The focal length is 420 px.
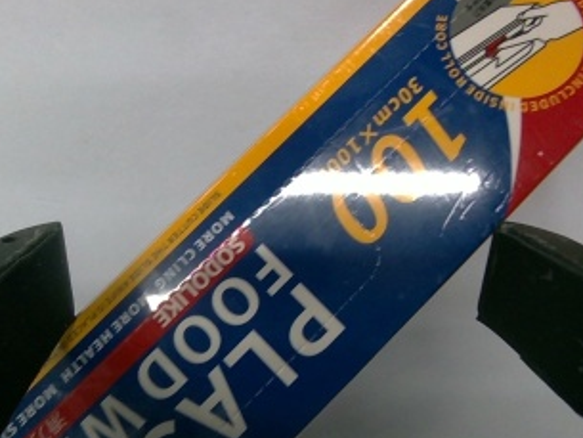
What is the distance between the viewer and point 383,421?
0.455ft

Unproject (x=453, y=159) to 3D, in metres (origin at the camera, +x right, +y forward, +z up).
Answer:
(0.036, 0.097, 0.013)

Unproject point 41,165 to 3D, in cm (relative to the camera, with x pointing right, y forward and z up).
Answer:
(-9.3, 14.6, 2.0)

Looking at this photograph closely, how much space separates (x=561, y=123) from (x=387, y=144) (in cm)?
4.0

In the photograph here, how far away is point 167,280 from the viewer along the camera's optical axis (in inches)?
3.52

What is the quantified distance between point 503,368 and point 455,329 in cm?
1.9

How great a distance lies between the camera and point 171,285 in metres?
0.089

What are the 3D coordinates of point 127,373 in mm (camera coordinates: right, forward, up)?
(-35, 86, -33)

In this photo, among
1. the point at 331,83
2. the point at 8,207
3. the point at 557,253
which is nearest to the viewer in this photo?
the point at 557,253

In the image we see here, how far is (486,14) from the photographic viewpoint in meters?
0.102

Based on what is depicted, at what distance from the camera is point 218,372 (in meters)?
0.087

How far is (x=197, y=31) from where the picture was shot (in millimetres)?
156

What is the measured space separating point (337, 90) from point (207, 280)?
0.053 meters

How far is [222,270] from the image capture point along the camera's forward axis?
0.296 ft

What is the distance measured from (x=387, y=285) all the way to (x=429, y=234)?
1.5 centimetres

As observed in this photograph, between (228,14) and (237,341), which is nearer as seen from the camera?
(237,341)

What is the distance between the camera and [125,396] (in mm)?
85

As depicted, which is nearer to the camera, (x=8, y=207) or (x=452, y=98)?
(x=452, y=98)

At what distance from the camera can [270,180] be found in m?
0.094

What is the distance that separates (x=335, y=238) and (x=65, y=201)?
0.106 m

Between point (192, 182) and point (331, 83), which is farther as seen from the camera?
point (192, 182)

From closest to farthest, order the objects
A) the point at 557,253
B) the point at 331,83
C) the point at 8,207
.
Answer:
the point at 557,253
the point at 331,83
the point at 8,207

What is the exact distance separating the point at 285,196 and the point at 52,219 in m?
0.099
